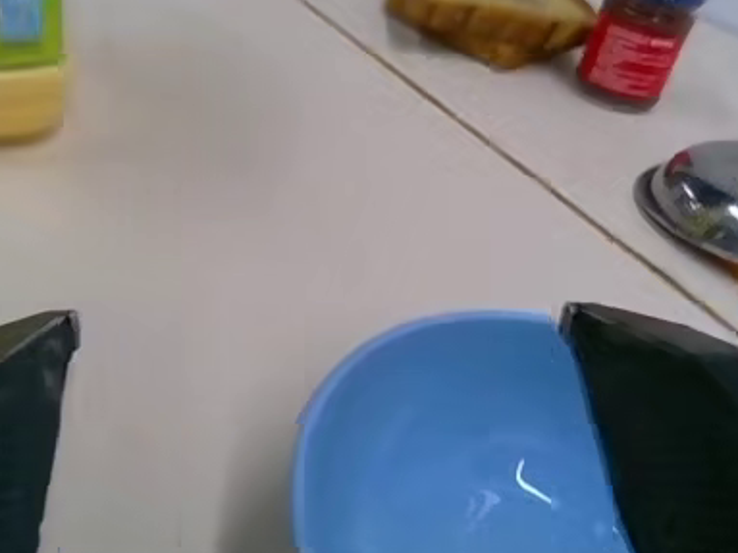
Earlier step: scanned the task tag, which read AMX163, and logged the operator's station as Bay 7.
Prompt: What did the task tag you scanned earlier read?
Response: AMX163

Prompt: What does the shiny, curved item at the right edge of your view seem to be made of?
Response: It seems to be made of polished metal.

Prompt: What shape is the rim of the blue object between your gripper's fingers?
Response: Rounded, like a circle

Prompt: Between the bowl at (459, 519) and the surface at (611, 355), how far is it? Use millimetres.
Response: 122 millimeters.

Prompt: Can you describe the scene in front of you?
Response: A blue bowl sits on a pale surface between my dark gripper fingers. Farther back are a small jar with a red label, a brownish-yellow item with a ridged edge and a shiny silver object, with part of a green and yellow item at the upper left. A thin dark line runs diagonally across the surface.

